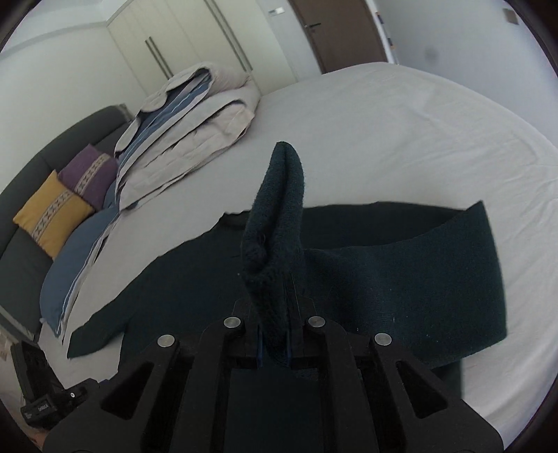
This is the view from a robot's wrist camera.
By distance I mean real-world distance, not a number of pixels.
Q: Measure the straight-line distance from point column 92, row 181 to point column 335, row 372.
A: 1.398 m
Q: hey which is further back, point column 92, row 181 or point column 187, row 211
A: point column 92, row 181
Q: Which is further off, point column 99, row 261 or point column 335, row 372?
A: point column 99, row 261
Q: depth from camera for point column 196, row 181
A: 0.628 m
